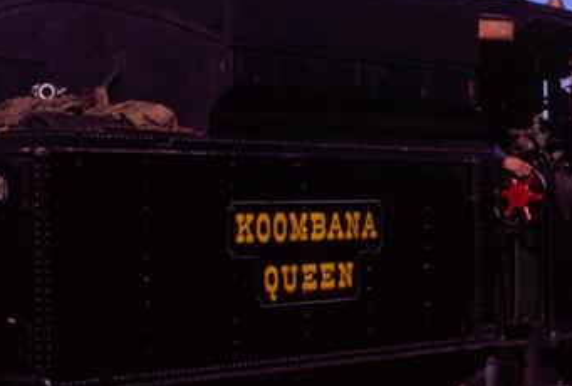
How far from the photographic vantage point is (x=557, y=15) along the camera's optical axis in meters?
9.96

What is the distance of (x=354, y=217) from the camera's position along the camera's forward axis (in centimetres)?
799

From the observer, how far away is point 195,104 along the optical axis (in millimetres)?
7415

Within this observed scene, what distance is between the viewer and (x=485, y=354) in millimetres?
9122

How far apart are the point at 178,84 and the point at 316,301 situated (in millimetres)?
1308

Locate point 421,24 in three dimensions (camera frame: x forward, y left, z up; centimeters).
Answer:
(879, -79, 98)

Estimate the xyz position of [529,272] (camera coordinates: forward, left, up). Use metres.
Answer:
(9.71, -1.57, -0.51)

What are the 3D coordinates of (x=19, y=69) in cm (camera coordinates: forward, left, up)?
(775, 136, 63)

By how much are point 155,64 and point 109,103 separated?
11.6 inches

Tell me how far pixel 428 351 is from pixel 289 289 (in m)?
1.32

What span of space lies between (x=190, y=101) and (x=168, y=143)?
0.63 meters

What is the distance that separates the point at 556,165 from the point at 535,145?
0.62 ft

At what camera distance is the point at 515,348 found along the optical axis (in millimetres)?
9427

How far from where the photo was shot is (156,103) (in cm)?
750

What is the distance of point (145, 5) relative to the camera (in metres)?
7.59

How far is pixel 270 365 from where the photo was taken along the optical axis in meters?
7.43

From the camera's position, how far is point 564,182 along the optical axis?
9.85m

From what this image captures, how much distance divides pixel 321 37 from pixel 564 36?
8.98ft
